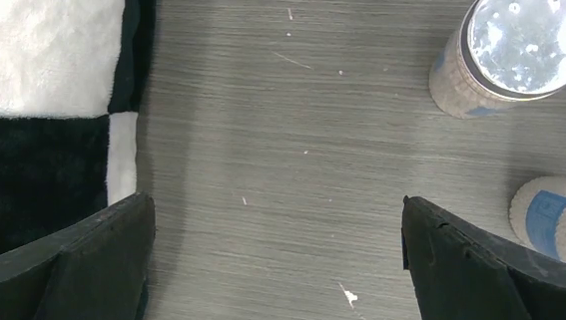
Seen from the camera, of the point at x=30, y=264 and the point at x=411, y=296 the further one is the point at x=411, y=296.
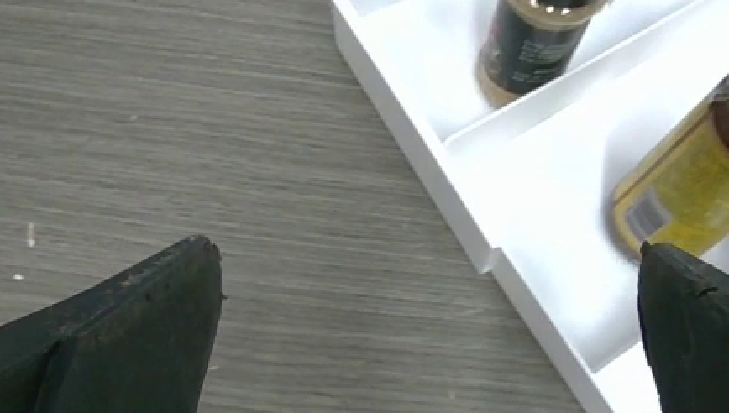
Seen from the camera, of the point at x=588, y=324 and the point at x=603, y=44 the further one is the point at x=603, y=44.
